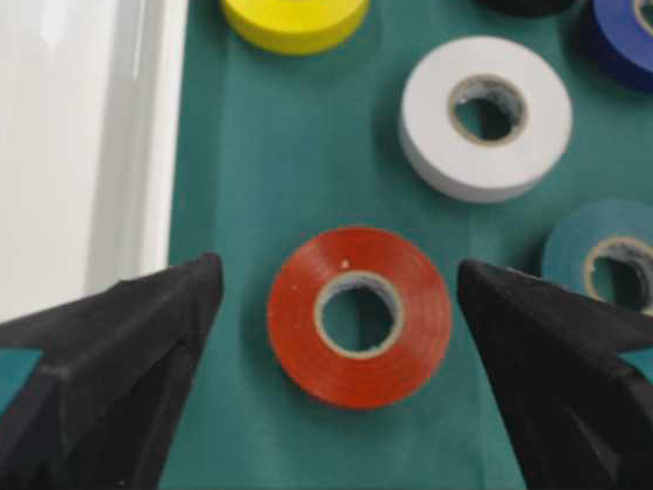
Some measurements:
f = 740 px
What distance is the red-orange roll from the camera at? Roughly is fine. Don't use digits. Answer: thirty-two centimetres
